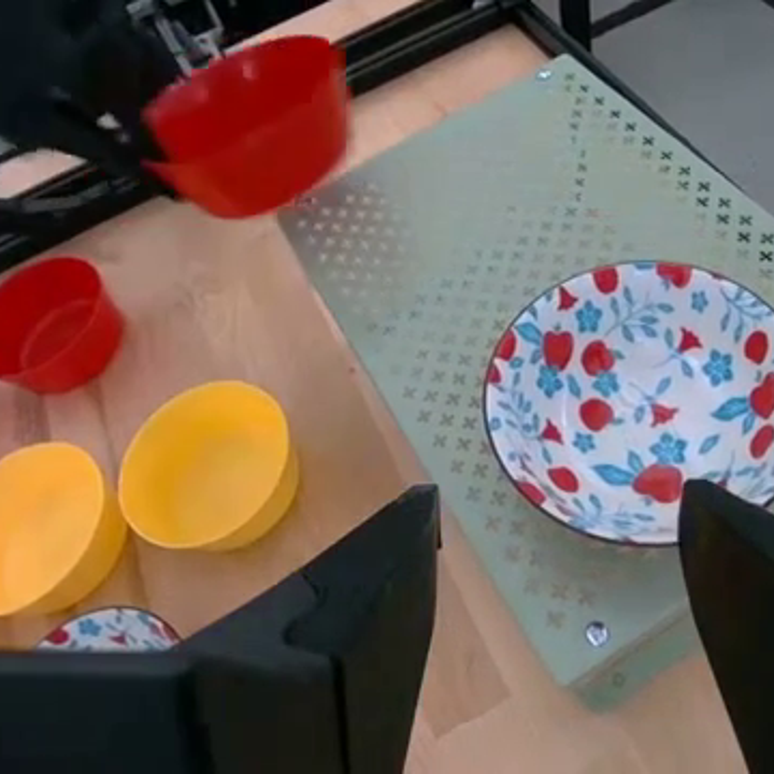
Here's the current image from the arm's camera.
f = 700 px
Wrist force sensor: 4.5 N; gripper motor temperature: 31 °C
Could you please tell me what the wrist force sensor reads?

4.5 N

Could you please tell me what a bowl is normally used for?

It is normally used for holding or serving food.

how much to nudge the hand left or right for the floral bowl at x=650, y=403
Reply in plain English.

The left/right displacement of the floral bowl at x=650, y=403 relative to the tool tip is 62 mm right.

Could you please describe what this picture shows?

A view past dark gripper fingers shows red, yellow and patterned bowls on a wooden surface and a pale green perforated platform, with one red bowl held up by another dark mechanism.

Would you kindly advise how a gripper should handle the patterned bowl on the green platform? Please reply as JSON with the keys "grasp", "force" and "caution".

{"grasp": "pinch the rim with one finger inside and one outside", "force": "gentle but firm", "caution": "keep it level and set it down softly, as it may be breakable"}

